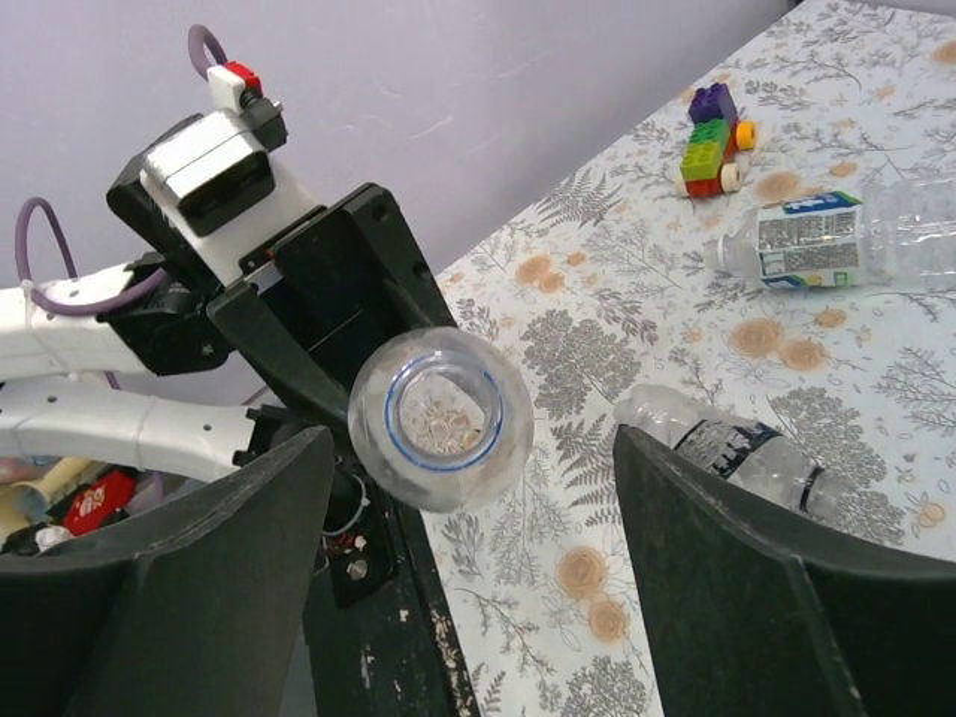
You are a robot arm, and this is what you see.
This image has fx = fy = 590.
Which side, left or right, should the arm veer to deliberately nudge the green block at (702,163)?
right
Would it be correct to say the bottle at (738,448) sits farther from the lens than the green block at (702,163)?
no
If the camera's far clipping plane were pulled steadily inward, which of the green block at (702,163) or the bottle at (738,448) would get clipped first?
the green block
